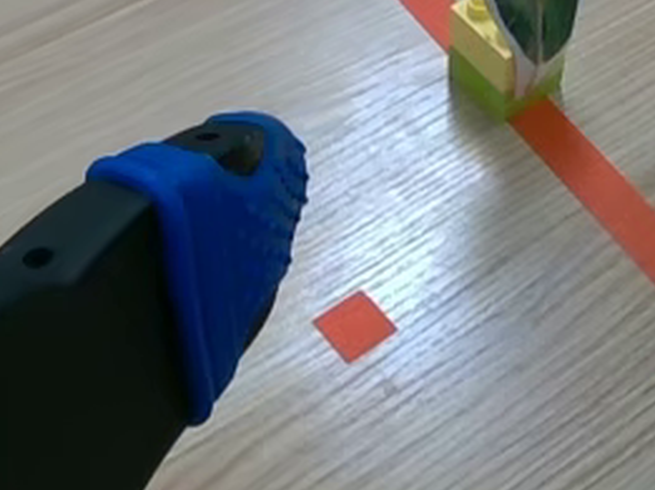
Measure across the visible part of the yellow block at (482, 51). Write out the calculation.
True size ≈ 3.8 cm
Opposite edges: (457, 4), (506, 95)
Size in the image = √((506 − 457)² + (95 − 4)²) = 103 px
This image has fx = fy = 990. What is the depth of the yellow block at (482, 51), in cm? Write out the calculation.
Depth = focal length × true size ÷ size in the image = 990 × 3.8 ÷ 103 = 36.5 cm
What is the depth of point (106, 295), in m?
0.094
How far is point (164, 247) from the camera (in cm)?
10.3
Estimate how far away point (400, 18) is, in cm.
40.9
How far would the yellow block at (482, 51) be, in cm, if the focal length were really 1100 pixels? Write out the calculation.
Depth = focal length × true size ÷ size in the image = 1100 × 3.8 ÷ 103 = 40.6 cm
